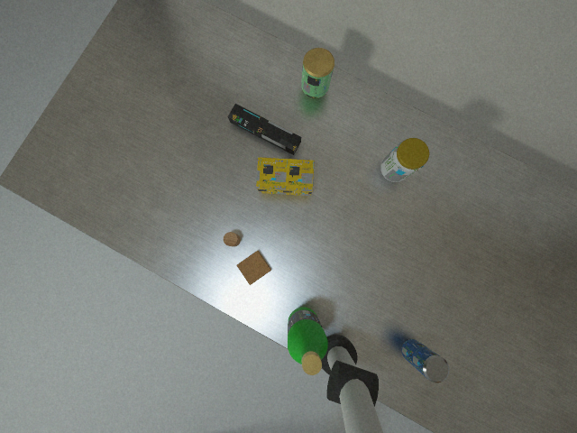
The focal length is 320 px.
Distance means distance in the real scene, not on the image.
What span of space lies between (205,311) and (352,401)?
1069 mm

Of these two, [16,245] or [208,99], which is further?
[16,245]

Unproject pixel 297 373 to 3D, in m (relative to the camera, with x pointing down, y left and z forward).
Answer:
(0.687, -0.038, 1.415)

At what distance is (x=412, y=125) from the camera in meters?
0.85

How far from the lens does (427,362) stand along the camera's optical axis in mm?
649

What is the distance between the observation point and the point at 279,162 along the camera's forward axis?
755 mm

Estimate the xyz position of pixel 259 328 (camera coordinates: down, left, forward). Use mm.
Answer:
(274, 72, 786)

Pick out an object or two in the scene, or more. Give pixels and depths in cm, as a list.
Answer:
- bottle [306,339]: 56.2 cm
- box [285,176]: 75.1 cm
- can [316,72]: 74.7 cm

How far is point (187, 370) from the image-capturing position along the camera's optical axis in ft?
4.65

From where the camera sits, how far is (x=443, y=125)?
0.85 metres

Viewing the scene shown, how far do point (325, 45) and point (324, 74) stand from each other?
22.4 cm

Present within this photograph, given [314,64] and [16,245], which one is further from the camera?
[16,245]

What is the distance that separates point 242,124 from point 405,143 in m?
0.39

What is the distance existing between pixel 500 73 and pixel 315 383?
1.31 m

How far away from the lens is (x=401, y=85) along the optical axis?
2.959 feet

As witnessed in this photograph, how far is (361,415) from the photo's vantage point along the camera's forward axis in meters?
0.46

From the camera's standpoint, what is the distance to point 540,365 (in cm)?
77.5

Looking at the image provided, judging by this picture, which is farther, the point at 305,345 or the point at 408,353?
the point at 408,353
